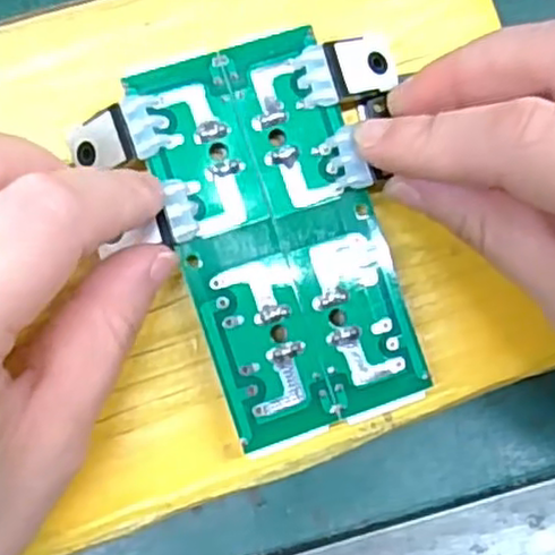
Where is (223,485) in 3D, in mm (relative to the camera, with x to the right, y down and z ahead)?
(-15, 57, 212)

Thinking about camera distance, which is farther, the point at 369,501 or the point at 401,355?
the point at 369,501

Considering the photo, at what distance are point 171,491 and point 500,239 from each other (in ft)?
0.356

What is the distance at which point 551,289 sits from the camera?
0.186 meters

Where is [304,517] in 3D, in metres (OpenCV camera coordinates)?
(0.008, 0.070, 0.227)

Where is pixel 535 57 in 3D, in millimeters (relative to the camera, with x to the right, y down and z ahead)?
(58, -49, 177)

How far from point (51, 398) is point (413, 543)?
0.391ft

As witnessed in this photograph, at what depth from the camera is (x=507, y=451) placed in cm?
23.4

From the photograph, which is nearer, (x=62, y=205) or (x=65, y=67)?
(x=62, y=205)

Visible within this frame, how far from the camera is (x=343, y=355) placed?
206 millimetres

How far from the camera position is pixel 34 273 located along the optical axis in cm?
14.5

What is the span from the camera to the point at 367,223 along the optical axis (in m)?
0.210

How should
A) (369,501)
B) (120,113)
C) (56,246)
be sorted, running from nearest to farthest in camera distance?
(56,246), (120,113), (369,501)

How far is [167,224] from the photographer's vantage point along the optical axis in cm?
19.8

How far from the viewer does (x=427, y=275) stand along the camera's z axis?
222mm

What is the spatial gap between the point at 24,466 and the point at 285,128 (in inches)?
4.28

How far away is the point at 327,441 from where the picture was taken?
0.708ft

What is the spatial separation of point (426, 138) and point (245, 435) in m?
0.087

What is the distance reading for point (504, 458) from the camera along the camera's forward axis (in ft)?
0.767

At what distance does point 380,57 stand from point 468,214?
52mm

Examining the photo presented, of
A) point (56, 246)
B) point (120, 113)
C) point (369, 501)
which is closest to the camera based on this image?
point (56, 246)

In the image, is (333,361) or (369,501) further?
(369,501)

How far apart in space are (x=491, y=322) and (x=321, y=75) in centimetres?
8.4
